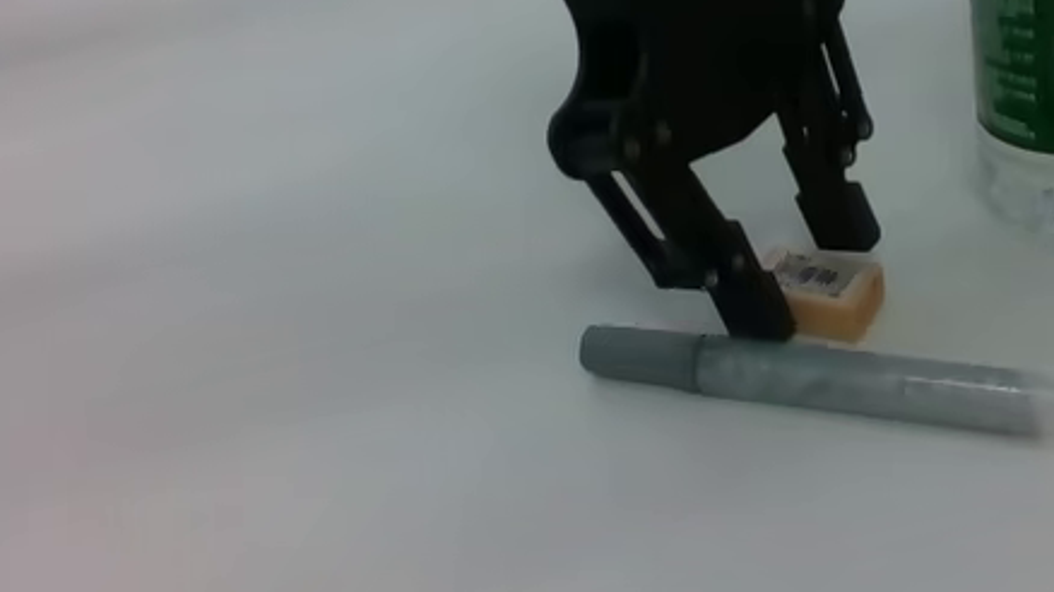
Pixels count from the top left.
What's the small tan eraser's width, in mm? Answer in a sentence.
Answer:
It's about 26 millimetres across.
